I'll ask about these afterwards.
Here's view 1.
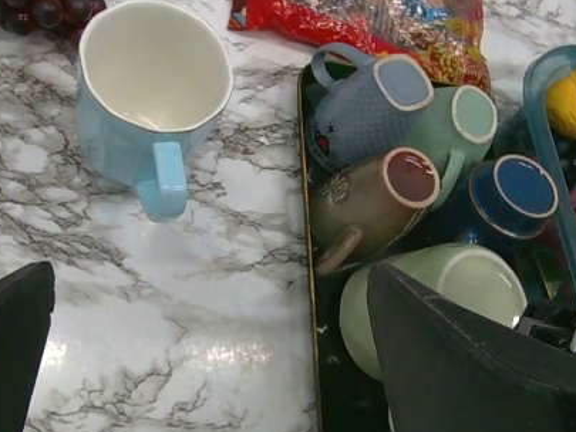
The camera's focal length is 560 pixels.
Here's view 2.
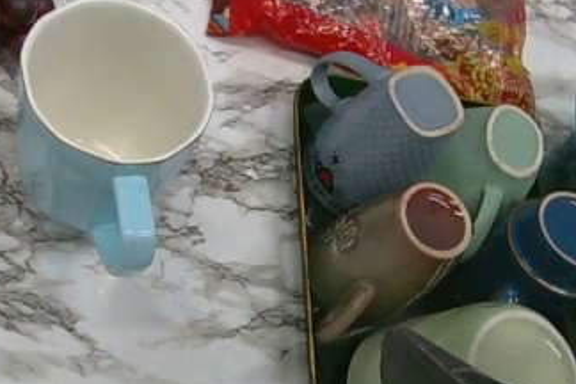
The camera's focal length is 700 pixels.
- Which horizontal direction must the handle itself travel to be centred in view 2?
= right
